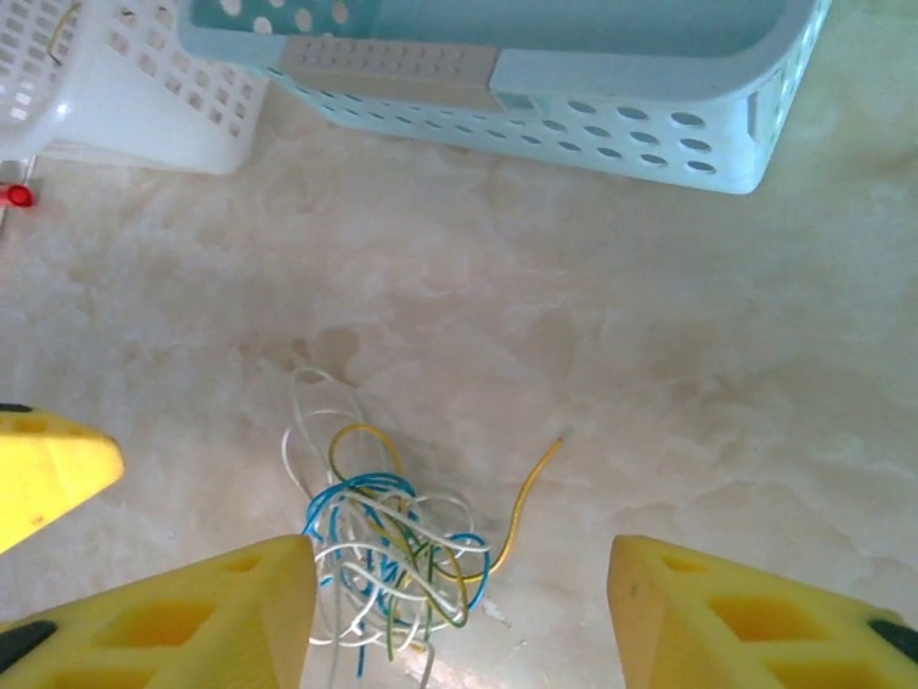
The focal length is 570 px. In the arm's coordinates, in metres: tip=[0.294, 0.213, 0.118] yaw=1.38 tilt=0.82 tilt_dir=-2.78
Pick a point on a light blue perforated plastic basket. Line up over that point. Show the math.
Light blue perforated plastic basket: pixel (670, 92)
Spot straight below the gripper: (619, 519)
Offset right in the picture ≈ 0.036 m
Offset up in the picture ≈ 0.092 m
Picture right, in the arm's axes = (cos(yaw), sin(yaw)) = (cos(1.38), sin(1.38)) = (0.190, 0.982)
Picture up, in the arm's axes = (-sin(yaw), cos(yaw)) = (-0.982, 0.190)
Move = offset right × picture right + offset up × picture up = 0.036 × (0.190, 0.982) + 0.092 × (-0.982, 0.190) = (-0.084, 0.053) m
Goal = tip + move = (0.294, 0.213) + (-0.084, 0.053) = (0.210, 0.266) m
Distance to move = √((-0.084)² + 0.053²) = 0.099 m
Lined up to begin with (within 0.02 m)? 0.099 ≥ 0.02, so no
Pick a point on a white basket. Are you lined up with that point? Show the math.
White basket: pixel (101, 85)
Spot straight below the gripper: (619, 519)
Offset right in the picture ≈ -0.156 m
Offset up in the picture ≈ 0.155 m
Picture right, in the arm's axes = (cos(yaw), sin(yaw)) = (cos(1.38), sin(1.38)) = (0.190, 0.982)
Picture up, in the arm's axes = (-sin(yaw), cos(yaw)) = (-0.982, 0.190)
Move = offset right × picture right + offset up × picture up = -0.156 × (0.190, 0.982) + 0.155 × (-0.982, 0.190) = (-0.182, -0.124) m
Goal = tip + move = (0.294, 0.213) + (-0.182, -0.124) = (0.112, 0.089) m
Distance to move = √((-0.182)² + (-0.124)²) = 0.220 m
Lined up (within 0.02 m)? 0.220 ≥ 0.02, so no
